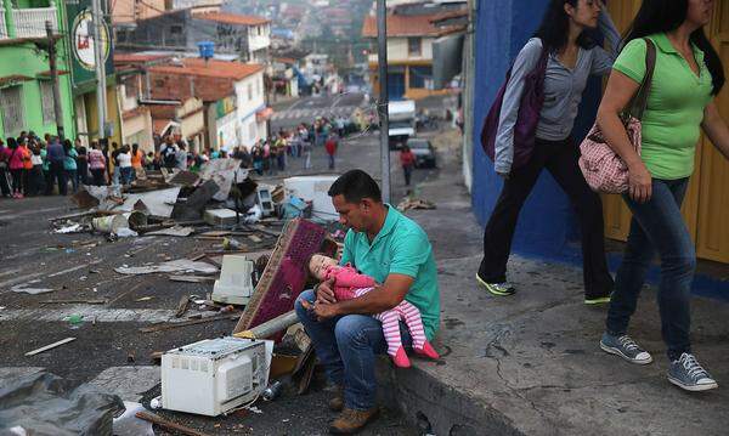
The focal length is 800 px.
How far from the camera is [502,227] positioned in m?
5.21

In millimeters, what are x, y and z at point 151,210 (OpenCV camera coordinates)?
(-3293, -113, 12398)

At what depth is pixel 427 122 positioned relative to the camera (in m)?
59.3

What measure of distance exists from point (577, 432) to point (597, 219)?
6.18 ft

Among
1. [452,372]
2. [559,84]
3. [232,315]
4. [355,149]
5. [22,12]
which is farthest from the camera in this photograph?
[355,149]

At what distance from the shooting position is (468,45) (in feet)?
58.2

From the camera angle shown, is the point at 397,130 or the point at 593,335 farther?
the point at 397,130

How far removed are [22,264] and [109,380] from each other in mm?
5216

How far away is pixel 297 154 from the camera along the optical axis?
45.9m

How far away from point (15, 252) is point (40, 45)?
1806cm

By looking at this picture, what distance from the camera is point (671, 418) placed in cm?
345

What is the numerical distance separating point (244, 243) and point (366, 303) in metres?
6.45

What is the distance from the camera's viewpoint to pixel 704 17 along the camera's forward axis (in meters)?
3.58

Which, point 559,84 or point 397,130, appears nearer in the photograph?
point 559,84

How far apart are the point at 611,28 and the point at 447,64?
11429 mm

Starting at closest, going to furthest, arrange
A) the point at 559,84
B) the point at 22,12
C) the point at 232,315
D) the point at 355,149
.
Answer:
1. the point at 559,84
2. the point at 232,315
3. the point at 22,12
4. the point at 355,149

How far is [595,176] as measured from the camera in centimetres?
383

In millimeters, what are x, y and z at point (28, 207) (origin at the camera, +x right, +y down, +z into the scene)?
(-6694, -218, 16000)

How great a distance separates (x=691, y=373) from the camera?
12.0 feet

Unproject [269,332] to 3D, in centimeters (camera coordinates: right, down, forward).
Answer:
(-59, 71, 500)

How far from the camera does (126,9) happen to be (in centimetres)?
4919

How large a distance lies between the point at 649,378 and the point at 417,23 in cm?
6872

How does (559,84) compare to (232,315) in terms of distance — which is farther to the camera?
(232,315)
